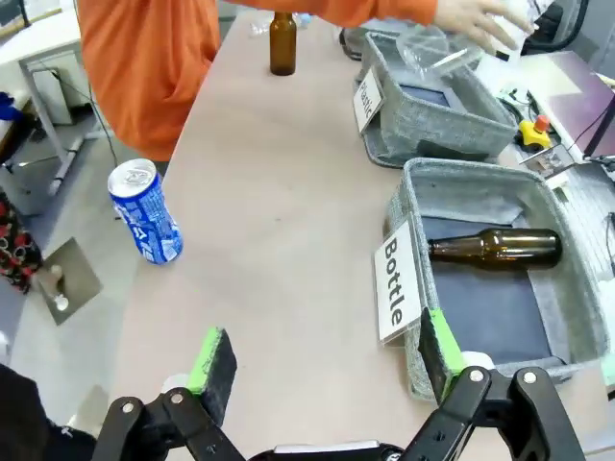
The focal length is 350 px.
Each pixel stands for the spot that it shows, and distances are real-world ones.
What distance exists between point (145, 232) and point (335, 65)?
1.871ft

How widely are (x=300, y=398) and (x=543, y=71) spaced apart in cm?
130.0

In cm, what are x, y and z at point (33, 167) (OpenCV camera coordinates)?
(-179.2, -44.6, 172.7)

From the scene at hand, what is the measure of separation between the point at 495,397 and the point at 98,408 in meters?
1.358

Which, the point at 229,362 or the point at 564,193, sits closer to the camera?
the point at 229,362

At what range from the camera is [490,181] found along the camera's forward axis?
437 mm

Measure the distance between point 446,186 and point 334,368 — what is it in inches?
10.99

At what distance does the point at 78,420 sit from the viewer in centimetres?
95.5

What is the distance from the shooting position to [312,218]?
44.5 cm

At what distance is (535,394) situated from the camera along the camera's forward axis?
0.248 feet

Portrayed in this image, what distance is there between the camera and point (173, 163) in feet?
1.638

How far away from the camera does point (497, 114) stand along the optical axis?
516 mm

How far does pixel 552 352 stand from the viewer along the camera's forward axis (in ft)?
1.098

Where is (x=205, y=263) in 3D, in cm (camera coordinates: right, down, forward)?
(-12.2, 3.2, 39.8)

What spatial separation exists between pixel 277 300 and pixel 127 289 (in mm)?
1187

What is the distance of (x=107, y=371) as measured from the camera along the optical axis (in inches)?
42.92

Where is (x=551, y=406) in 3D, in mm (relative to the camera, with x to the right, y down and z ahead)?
(65, 46, 70)

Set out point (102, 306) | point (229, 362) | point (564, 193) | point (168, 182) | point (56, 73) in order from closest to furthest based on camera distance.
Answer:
point (229, 362) < point (168, 182) < point (564, 193) < point (102, 306) < point (56, 73)

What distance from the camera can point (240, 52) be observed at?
2.415ft

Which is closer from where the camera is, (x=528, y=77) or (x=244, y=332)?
(x=244, y=332)

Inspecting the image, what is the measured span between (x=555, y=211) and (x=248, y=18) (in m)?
0.952

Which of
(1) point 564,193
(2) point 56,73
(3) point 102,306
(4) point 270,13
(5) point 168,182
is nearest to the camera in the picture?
(5) point 168,182

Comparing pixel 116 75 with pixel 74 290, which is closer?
pixel 116 75
